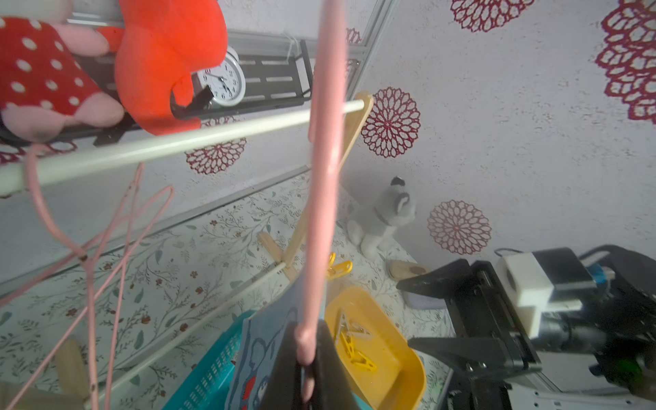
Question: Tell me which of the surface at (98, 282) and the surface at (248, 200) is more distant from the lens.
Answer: The surface at (248, 200)

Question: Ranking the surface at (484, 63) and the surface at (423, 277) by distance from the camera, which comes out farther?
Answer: The surface at (484, 63)

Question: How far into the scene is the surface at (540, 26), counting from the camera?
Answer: Approximately 465 millimetres

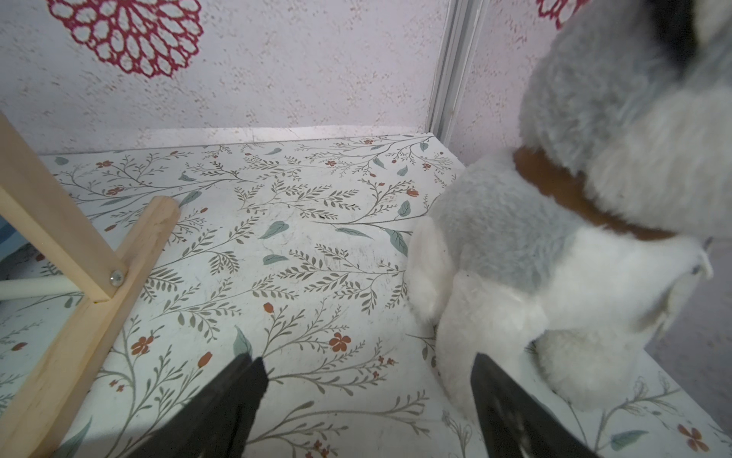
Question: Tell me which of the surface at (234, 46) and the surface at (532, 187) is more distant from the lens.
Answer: The surface at (234, 46)

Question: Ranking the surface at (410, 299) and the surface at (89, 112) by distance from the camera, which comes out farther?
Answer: The surface at (89, 112)

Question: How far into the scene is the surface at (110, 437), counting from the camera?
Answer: Approximately 144 millimetres

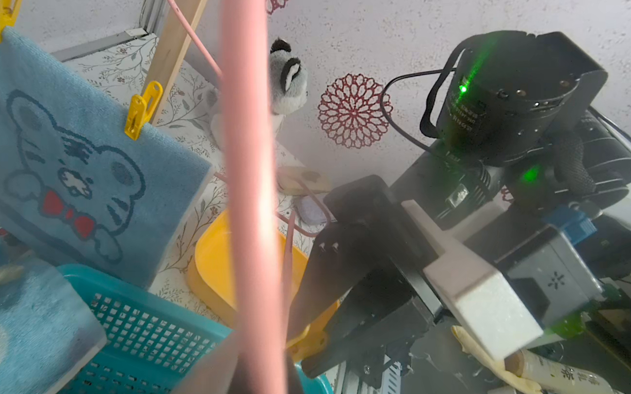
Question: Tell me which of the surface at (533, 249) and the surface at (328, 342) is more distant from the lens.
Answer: The surface at (328, 342)

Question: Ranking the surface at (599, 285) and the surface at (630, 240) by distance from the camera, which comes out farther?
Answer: The surface at (630, 240)

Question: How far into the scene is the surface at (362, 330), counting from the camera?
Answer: Approximately 200 millimetres

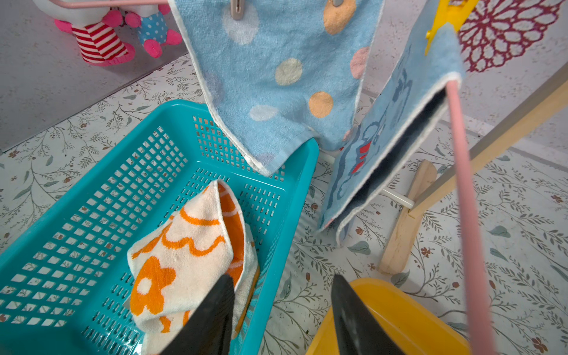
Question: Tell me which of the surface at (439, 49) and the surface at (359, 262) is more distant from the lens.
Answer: The surface at (359, 262)

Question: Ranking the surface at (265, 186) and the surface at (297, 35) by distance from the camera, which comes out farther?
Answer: The surface at (265, 186)

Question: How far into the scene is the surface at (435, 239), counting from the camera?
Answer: Approximately 307 millimetres

